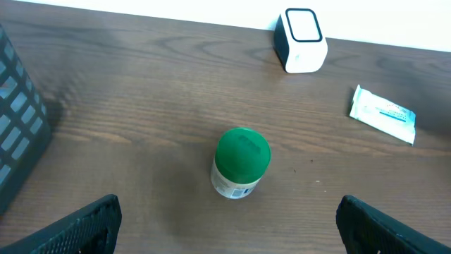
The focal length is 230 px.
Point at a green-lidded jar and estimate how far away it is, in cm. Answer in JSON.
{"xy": [242, 161], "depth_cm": 26.5}
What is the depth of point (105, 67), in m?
0.432
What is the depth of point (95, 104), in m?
0.381
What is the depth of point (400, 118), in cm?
46.1
